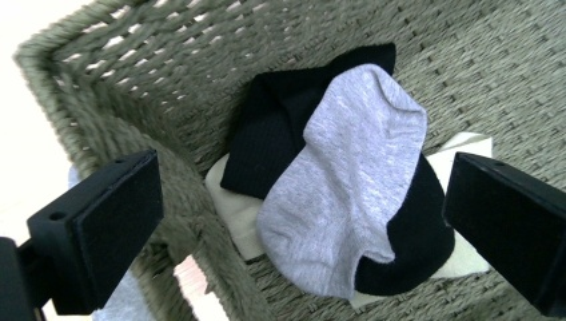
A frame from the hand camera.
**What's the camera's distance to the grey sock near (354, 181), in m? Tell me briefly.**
The depth of the grey sock near (354, 181) is 0.161 meters.

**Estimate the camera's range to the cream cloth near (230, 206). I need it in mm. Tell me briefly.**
The camera sees the cream cloth near (230, 206) at a depth of 190 millimeters.

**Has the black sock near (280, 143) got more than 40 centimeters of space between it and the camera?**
no

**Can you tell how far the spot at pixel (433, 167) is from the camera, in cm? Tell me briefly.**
Seen from the camera, the spot at pixel (433, 167) lies at a depth of 18.6 centimeters.

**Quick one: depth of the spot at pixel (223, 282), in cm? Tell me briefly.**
The spot at pixel (223, 282) is at a depth of 14.3 centimeters.

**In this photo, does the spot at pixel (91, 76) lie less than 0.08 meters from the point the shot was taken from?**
no

